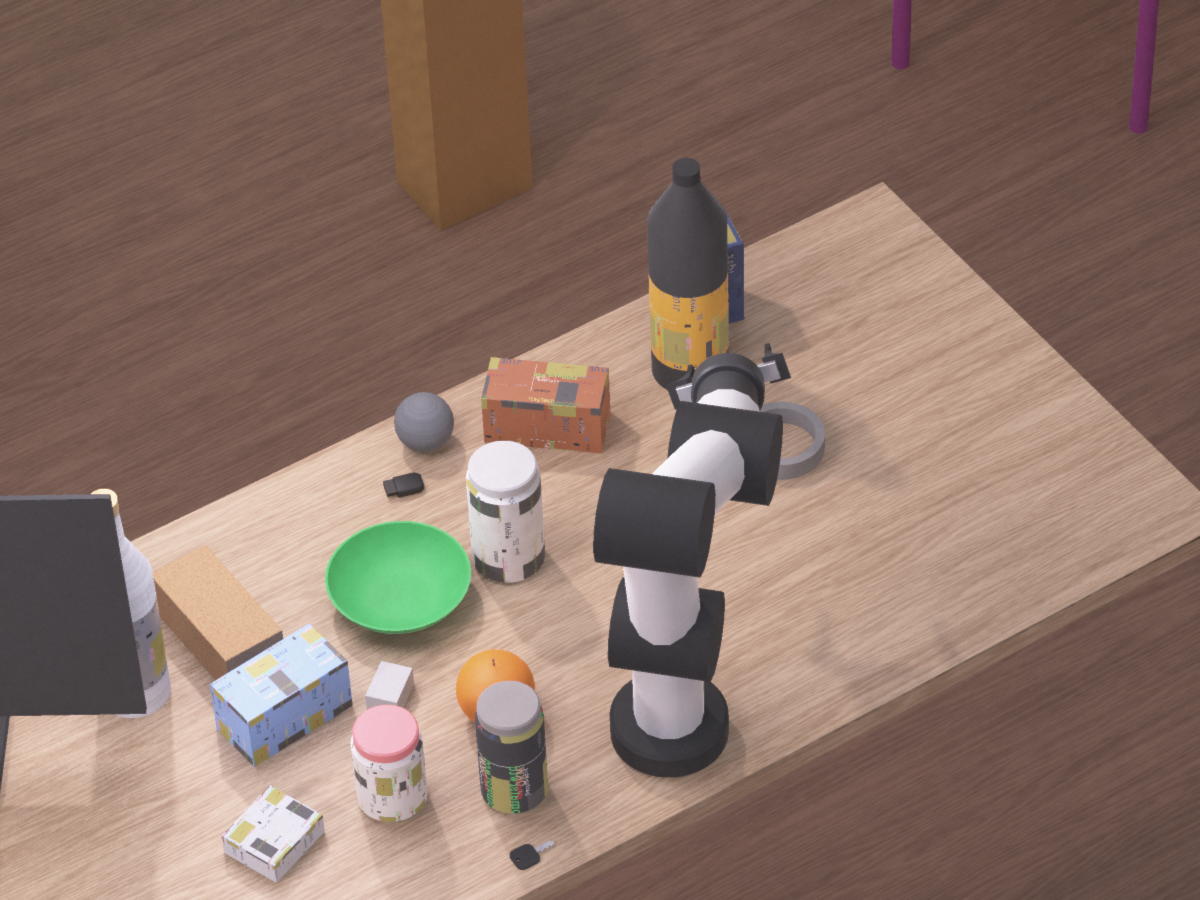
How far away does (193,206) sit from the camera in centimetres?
622.1

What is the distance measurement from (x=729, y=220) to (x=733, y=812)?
3.221 ft

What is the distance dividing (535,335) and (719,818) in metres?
0.912

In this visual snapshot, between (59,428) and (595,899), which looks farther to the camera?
(59,428)

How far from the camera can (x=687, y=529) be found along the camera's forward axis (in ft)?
13.317

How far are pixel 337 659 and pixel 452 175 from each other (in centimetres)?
181.7

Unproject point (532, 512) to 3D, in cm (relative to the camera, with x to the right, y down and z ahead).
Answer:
(-7.2, 6.7, 449.0)

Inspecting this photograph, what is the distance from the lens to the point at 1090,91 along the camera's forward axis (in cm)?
633.4

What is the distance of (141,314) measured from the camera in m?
6.070

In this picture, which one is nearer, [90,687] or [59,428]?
[90,687]

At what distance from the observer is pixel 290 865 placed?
430.1cm

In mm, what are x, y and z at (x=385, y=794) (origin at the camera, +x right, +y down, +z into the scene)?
(-219, 352, 4301)

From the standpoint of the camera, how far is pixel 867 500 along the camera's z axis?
15.180ft

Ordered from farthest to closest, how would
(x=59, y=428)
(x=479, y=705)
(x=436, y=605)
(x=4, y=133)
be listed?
1. (x=4, y=133)
2. (x=59, y=428)
3. (x=436, y=605)
4. (x=479, y=705)

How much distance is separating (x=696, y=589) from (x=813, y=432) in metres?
0.524

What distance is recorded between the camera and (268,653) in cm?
440.4

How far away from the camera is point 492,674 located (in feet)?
14.351
